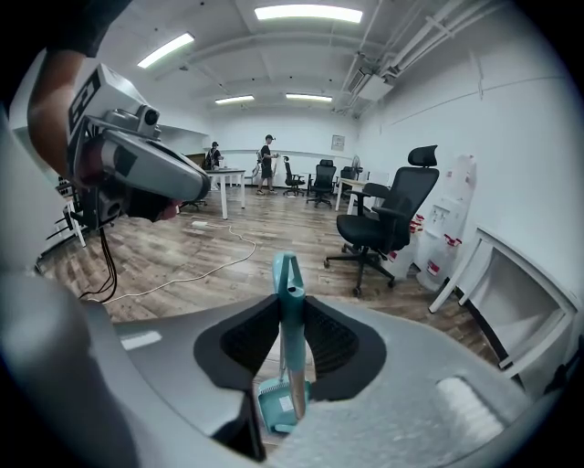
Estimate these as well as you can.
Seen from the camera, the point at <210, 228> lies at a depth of 1.737 meters.
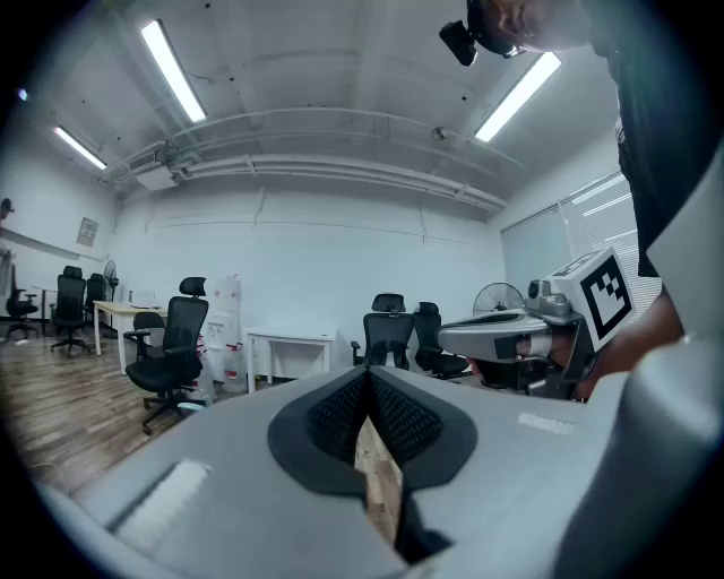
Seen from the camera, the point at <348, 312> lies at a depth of 2.112 meters.
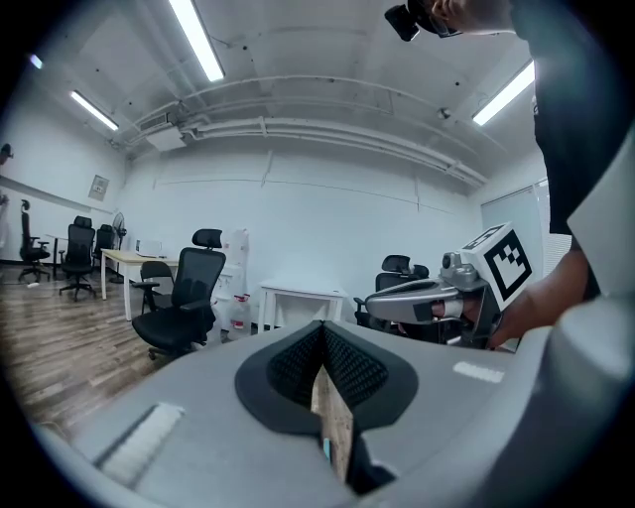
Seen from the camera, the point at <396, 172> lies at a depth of 2.124 meters.
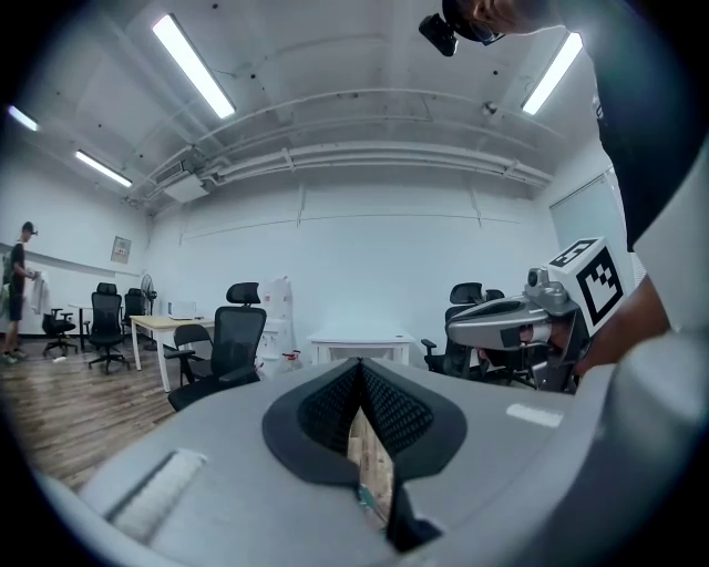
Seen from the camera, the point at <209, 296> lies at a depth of 2.012 meters.
